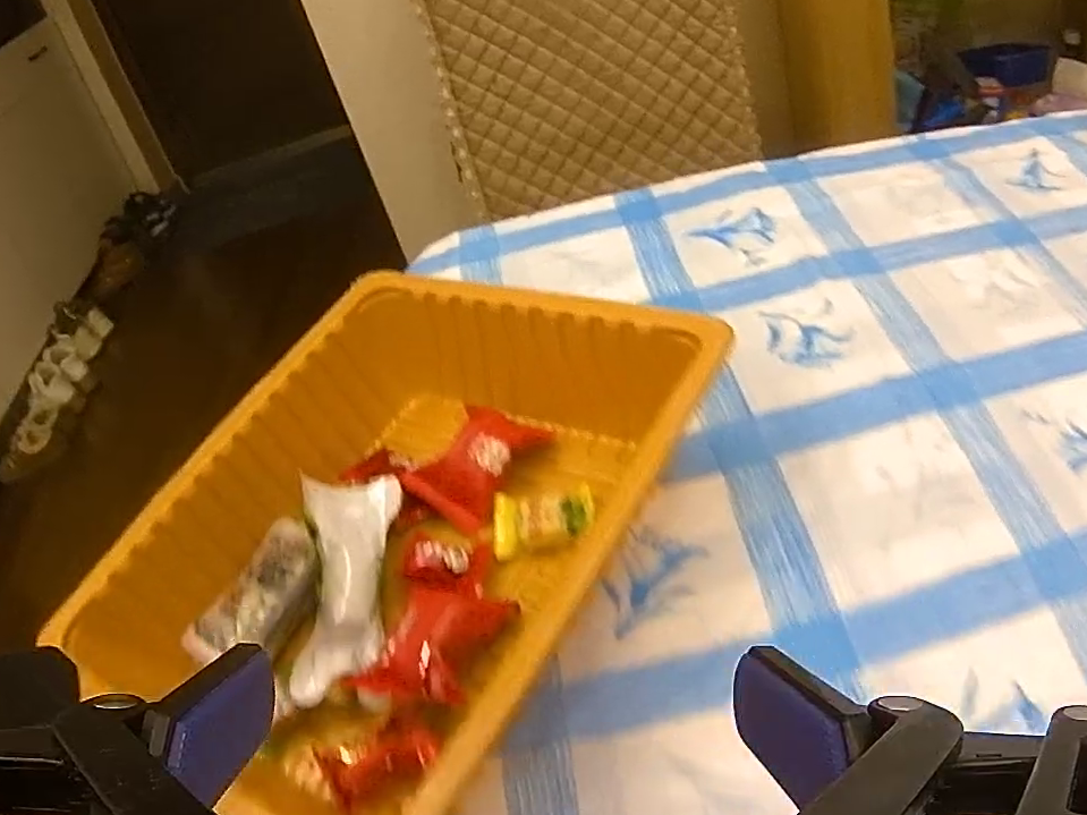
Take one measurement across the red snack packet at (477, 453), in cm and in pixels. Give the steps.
True size: about 5.7 cm
Opposite edges: (435, 510), (505, 416)
Size in the image = sqrt((505 - 435)^2 + (510 - 416)^2) = 117 px
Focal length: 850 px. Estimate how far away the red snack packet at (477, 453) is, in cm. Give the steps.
Distance from the camera = focal length * true size / size in the image = 850 * 5.7 / 117 = 41.4 cm
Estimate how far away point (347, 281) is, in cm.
216.4
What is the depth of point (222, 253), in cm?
251.7
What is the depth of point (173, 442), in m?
1.863
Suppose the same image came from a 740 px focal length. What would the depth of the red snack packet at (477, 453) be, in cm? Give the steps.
Distance from the camera = focal length * true size / size in the image = 740 * 5.7 / 117 = 36.1 cm
